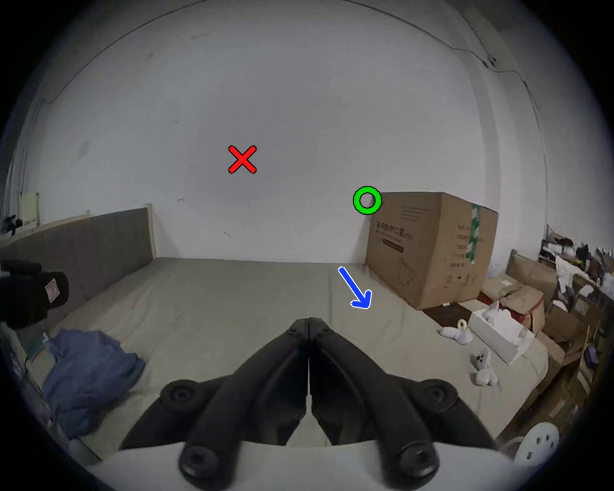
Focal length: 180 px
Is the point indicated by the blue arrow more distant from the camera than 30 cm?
yes
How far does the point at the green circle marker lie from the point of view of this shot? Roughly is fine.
about 112 cm
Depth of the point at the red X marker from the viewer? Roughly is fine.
about 96 cm
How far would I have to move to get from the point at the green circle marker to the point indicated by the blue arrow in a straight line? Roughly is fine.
about 70 cm
